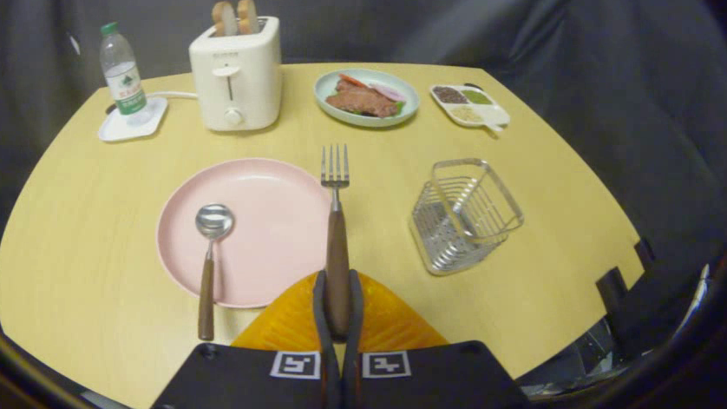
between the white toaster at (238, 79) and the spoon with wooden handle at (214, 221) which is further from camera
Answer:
That would be the white toaster.
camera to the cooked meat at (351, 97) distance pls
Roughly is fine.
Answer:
Its depth is about 50 cm.
